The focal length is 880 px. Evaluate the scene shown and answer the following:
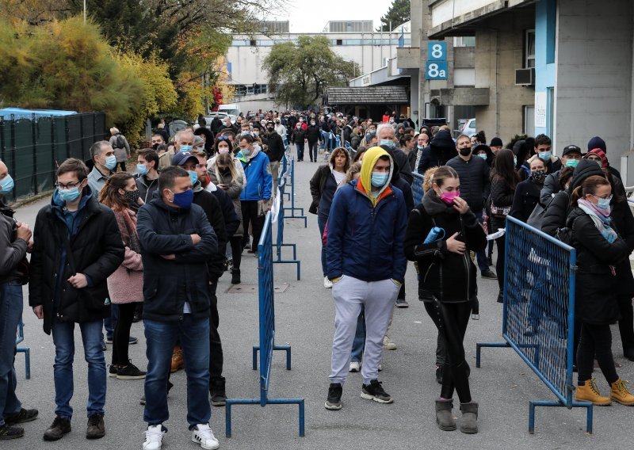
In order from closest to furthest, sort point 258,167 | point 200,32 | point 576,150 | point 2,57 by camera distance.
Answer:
point 576,150 → point 258,167 → point 2,57 → point 200,32

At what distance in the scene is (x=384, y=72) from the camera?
2299 inches

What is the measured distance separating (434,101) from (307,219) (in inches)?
743

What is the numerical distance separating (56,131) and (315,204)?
17.4m

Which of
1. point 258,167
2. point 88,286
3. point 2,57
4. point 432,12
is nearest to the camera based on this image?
point 88,286

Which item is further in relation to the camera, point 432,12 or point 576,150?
point 432,12

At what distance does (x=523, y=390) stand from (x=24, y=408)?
13.0ft

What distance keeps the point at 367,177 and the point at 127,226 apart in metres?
2.46

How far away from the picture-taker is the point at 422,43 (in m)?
43.0

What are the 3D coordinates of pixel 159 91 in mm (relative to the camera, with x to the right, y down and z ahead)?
(-7190, -6104, 40125)

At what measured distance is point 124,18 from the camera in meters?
40.2

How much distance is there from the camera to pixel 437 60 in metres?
33.6

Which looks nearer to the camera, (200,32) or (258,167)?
(258,167)

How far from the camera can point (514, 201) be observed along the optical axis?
392 inches

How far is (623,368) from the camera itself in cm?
774

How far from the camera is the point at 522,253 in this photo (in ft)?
23.5

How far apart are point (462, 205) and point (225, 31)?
4192cm

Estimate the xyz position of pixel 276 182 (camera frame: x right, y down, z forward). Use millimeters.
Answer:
(-1062, -1103, 22844)

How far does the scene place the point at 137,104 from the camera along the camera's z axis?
36.7m

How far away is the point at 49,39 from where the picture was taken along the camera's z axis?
31891mm

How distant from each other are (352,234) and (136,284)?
2.09m

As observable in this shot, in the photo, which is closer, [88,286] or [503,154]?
[88,286]

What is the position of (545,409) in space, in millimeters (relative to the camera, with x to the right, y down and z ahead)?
(1745, 1412, 6699)
